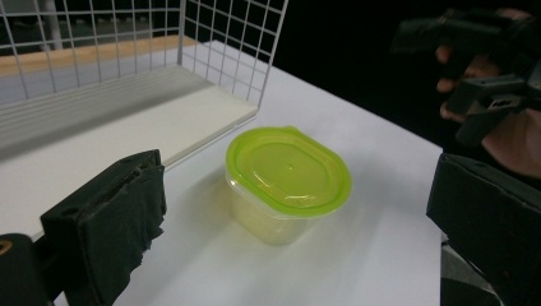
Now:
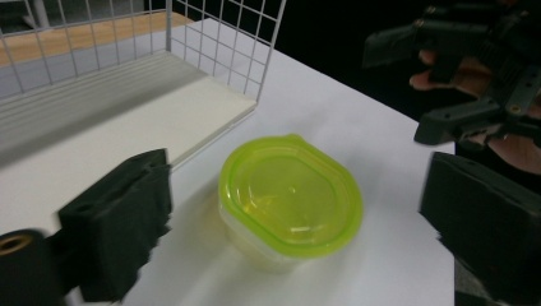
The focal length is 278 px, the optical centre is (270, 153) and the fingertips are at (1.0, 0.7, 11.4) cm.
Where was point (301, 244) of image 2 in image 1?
[296, 206]
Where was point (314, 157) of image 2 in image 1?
[308, 144]
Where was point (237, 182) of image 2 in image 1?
[241, 160]
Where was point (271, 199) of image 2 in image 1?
[270, 174]
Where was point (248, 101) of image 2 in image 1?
[250, 106]
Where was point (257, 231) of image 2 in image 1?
[258, 194]
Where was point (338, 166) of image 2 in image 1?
[330, 152]
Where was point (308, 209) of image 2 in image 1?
[302, 183]
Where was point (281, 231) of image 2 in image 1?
[279, 197]
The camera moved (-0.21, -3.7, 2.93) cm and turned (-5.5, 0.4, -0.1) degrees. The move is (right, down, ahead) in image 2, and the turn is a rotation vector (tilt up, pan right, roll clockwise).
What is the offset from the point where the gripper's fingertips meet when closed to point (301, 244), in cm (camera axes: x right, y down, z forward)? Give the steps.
Same point in image 1: (296, 206)
Lens distortion: small
Without the rotation = (296, 206) rotated by (5.5, -0.4, 0.1) degrees = (294, 179)
Shift in y = 179 − 244 = -65 px
Pixels from centre = 179 − 153 = 26 px
Depth = (focal length × move down − pixels from centre × move ahead) ÷ shift = (278 × (-3.7) − 26 × 2.93) ÷ (-65) = (-1028.6 − 76.18) ÷ (-65) = -1104.78 ÷ (-65) = 17.0 cm
Right of the camera = (x − centre x) × depth ÷ focal length = (301 − 270) × 17.0 ÷ 278 = 1.9 cm
Down from the camera = (y − centre y) × depth ÷ focal length = (244 − 153) × 17.0 ÷ 278 = 5.6 cm
Offset = (right, down, depth) − fingertips = (1.9, 5.6, 17.0) − (1.0, 0.7, 11.4) = (0.9, 4.9, 5.6) cm
Is that point where the fingertips would close? no
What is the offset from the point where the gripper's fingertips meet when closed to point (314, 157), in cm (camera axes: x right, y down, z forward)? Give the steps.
Same point in image 1: (308, 144)
Lens distortion: small
Without the rotation = (308, 144) rotated by (5.5, -0.4, 0.1) degrees = (306, 117)
Shift in y = 117 − 157 = -40 px
Pixels from centre = 117 − 153 = -36 px
Depth = (focal length × move down − pixels from centre × move ahead) ÷ shift = (278 × (-3.7) − (-36) × 2.93) ÷ (-40) = (-1028.6 − (-105.48)) ÷ (-40) = -923.12 ÷ (-40) = 23.1 cm
Right of the camera = (x − centre x) × depth ÷ focal length = (314 − 270) × 23.1 ÷ 278 = 3.7 cm
Down from the camera = (y − centre y) × depth ÷ focal length = (157 − 153) × 23.1 ÷ 278 = 0.3 cm
Offset = (right, down, depth) − fingertips = (3.7, 0.3, 23.1) − (1.0, 0.7, 11.4) = (2.7, -0.4, 11.7) cm
Is that point where the fingertips would close? no
